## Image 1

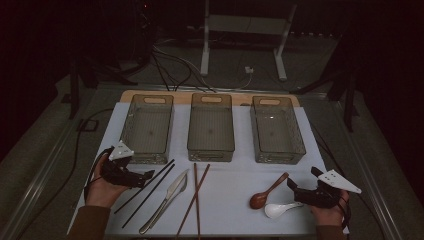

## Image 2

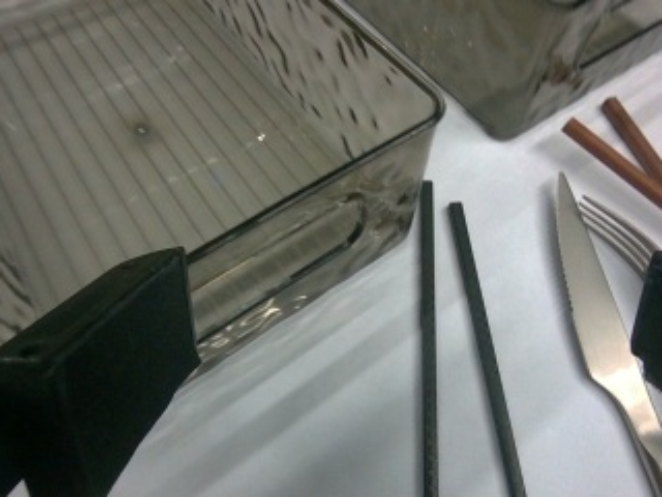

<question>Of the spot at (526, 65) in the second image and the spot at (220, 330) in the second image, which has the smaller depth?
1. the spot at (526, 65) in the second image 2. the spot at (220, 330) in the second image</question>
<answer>2</answer>
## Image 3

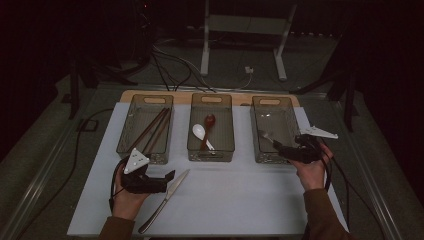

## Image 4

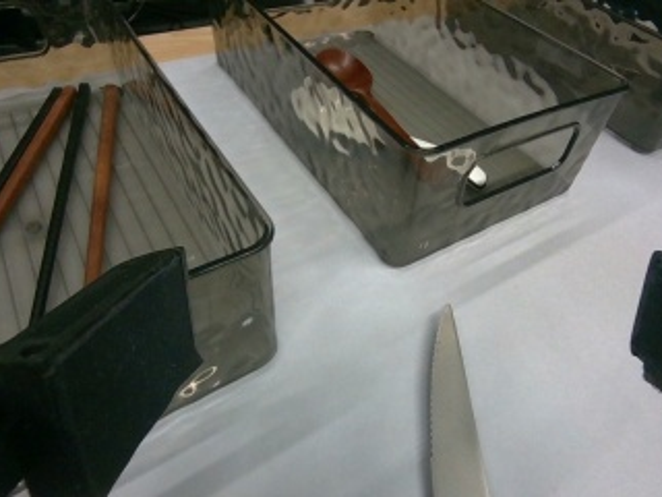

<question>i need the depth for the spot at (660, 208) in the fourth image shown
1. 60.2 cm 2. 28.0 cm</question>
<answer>2</answer>
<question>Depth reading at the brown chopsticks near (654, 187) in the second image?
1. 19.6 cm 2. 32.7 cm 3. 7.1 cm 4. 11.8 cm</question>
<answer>1</answer>
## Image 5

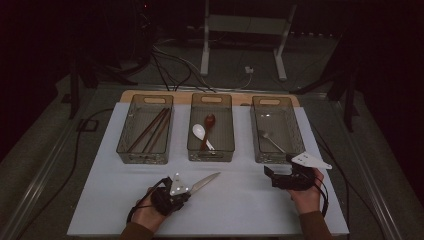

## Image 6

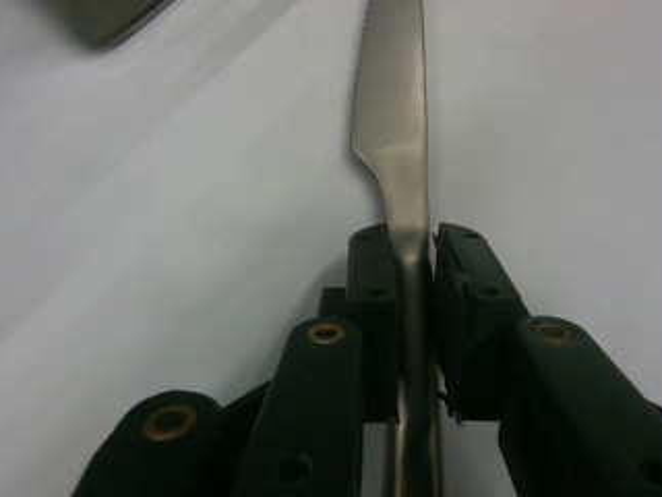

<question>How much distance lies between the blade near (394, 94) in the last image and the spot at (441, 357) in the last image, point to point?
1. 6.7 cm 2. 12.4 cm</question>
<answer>1</answer>
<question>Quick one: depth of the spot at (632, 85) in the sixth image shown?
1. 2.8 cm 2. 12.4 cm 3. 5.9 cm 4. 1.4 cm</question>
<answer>2</answer>
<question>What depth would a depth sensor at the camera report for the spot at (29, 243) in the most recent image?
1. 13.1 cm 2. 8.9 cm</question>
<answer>1</answer>
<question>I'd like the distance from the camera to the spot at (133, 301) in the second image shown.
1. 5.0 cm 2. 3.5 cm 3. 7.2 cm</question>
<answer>3</answer>
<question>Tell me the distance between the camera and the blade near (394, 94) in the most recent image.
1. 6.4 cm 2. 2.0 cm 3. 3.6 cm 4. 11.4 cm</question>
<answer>4</answer>
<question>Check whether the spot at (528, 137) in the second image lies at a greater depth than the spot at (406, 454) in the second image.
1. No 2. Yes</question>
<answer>2</answer>
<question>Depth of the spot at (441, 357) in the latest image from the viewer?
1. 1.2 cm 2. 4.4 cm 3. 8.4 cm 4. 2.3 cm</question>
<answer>3</answer>
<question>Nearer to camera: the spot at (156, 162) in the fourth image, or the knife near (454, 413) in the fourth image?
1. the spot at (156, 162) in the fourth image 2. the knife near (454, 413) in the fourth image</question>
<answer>2</answer>
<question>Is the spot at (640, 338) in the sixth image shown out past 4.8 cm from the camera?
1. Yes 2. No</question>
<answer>1</answer>
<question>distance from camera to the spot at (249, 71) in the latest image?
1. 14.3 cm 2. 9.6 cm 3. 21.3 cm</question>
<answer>1</answer>
